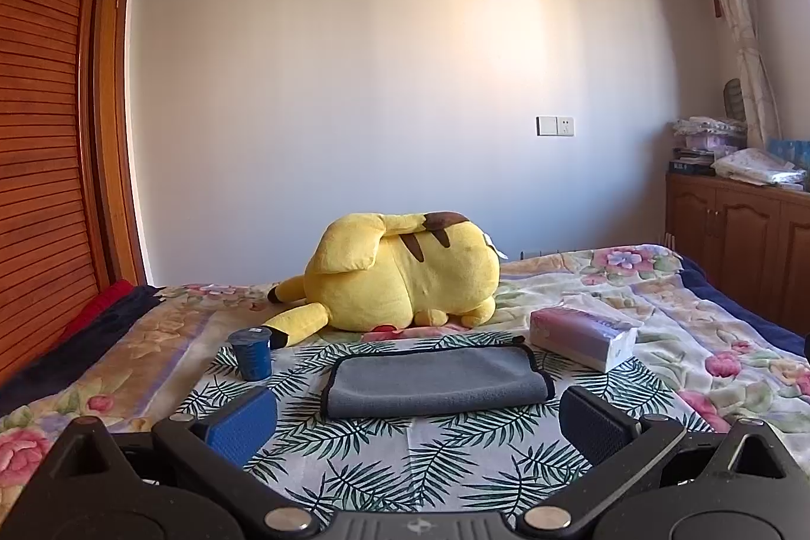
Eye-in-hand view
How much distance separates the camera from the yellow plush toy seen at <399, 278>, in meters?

About 0.825 m.

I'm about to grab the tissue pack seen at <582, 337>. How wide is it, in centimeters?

Just about 7.6 cm.

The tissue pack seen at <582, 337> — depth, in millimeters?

Close to 607 mm.

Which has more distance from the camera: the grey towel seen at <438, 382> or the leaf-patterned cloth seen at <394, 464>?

I think the grey towel.

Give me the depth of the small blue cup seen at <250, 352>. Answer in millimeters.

598 mm from the camera.

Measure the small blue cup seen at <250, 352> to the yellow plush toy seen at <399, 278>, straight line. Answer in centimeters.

~32.6 cm

